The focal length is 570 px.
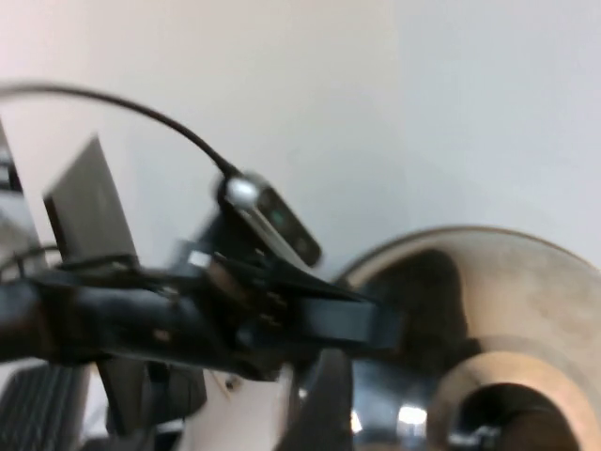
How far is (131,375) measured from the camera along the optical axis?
0.823 metres

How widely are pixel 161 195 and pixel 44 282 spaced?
0.821 metres

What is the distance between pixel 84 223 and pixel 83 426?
0.362 m

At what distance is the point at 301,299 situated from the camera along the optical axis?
0.236 meters

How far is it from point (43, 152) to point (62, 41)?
21.7 cm

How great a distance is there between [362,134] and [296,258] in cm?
73.5

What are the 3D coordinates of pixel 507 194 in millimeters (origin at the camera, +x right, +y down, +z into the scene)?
(348, -74, 958)

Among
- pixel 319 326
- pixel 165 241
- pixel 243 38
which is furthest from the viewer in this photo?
pixel 165 241

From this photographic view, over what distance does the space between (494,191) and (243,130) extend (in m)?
0.456

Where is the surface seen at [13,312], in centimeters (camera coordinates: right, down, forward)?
(-16.4, 4.3, 33.1)

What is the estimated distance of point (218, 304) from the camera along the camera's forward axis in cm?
24.8

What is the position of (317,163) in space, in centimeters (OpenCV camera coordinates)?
(3.5, -13.9, 105.7)

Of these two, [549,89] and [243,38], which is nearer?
[549,89]

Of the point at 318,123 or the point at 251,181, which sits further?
the point at 318,123

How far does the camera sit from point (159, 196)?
1128 mm

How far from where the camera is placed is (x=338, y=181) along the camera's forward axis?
1.067 m

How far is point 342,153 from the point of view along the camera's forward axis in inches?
41.29

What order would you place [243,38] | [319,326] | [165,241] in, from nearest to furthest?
[319,326] < [243,38] < [165,241]

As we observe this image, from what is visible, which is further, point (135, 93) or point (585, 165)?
point (135, 93)

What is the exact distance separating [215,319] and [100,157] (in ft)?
2.535

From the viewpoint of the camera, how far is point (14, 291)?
334 millimetres

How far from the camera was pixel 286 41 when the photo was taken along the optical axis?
96.7cm

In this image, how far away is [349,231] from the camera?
1101 mm
